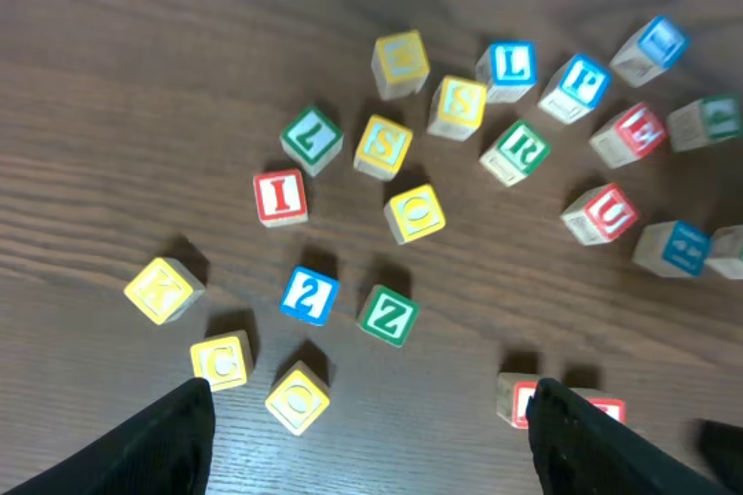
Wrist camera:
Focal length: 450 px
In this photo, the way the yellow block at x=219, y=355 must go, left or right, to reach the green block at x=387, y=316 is right.
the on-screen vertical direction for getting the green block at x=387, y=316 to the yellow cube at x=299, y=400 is down
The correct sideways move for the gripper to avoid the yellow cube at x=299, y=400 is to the right.
